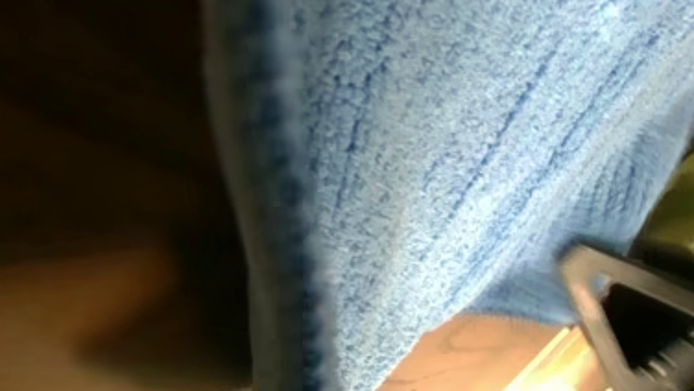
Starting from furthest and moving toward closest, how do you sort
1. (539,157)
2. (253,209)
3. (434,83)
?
(539,157)
(434,83)
(253,209)

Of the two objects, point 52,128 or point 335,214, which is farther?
point 335,214

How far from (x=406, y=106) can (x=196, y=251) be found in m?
0.046

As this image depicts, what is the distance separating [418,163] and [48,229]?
0.255 feet

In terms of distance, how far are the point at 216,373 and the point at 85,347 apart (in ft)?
0.156

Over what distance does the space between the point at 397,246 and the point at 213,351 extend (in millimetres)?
52

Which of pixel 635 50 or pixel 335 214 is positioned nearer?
pixel 335 214

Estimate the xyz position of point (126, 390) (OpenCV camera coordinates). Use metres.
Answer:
(-0.042, 0.037, 0.109)

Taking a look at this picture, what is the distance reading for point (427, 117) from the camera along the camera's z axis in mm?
120

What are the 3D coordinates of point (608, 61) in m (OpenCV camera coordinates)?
(0.070, -0.036, 0.169)

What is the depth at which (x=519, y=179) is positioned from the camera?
0.179 m

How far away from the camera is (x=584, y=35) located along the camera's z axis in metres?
0.145

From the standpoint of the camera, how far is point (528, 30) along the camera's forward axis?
0.414 feet

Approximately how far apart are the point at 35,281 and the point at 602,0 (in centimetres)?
12.9

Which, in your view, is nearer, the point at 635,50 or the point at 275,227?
the point at 275,227

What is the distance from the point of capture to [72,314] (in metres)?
0.084

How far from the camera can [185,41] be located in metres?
0.069

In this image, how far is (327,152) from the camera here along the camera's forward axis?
10.1 cm

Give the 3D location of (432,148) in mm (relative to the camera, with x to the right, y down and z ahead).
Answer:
(18, -10, 130)

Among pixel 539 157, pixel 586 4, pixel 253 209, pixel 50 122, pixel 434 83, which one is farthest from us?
pixel 539 157

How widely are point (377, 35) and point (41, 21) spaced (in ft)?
0.168

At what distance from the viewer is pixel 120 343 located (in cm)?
9.8

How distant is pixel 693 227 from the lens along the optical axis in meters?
0.482
